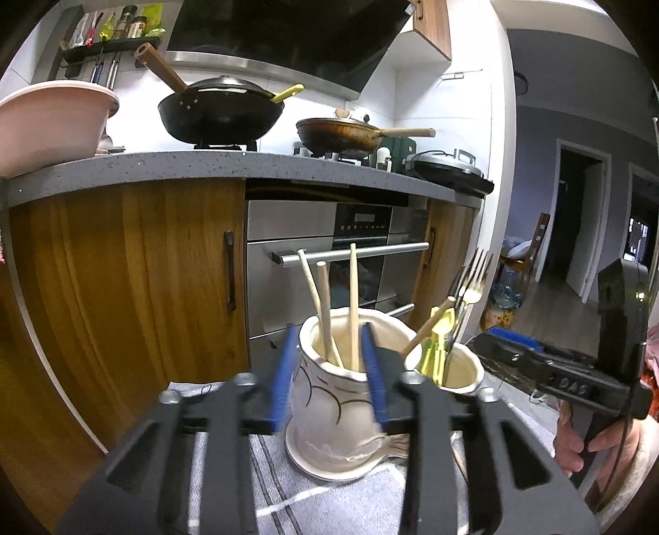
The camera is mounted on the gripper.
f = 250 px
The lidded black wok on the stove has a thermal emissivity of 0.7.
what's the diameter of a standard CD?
120 mm

Please tell me whether the fork jar @ [461, 370] or the white ceramic jar @ [329, 415] is farther from the camera.
The fork jar.

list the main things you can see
Wok, frying pan, oven, wooden cabinets, pink basin, utensil holders, forks, striped cloth, chair, grippers

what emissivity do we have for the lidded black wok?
The lidded black wok's emissivity is 0.7.

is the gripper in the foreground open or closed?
Open

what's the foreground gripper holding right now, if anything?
Nothing

